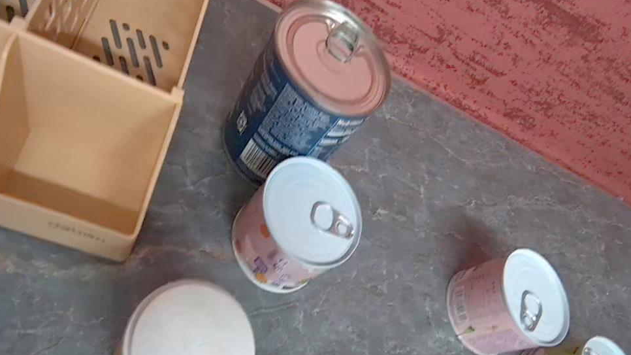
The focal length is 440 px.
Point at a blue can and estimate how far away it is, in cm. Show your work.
Position in the image: (316, 86)
Opposite edges: (253, 70), (359, 126)
Apparent size = sqrt((359 - 253)^2 + (126 - 70)^2) = 120 px
Actual size: about 7.8 cm
Depth = focal length * actual size / apparent size = 440 * 7.8 / 120 = 28.6 cm
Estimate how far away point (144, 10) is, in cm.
36.8
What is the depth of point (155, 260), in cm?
30.0
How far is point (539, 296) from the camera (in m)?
0.36
